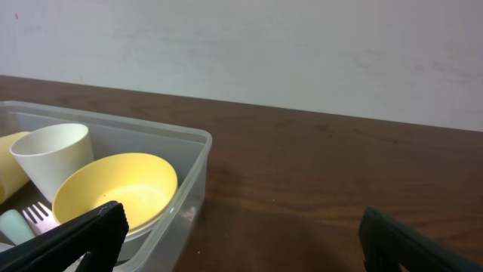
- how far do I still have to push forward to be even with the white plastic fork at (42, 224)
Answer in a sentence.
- Projected onto the approach axis, the distance from the fingertips to the white plastic fork at (42, 224) comes to 14.1 cm.
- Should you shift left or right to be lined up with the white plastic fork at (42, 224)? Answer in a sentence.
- Aligning the TCP with the white plastic fork at (42, 224) requires a shift to the left.
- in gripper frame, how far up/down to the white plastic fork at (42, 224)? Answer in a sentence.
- The up/down offset of the white plastic fork at (42, 224) from the tool axis, in gripper coordinates, is 14.1 cm down.
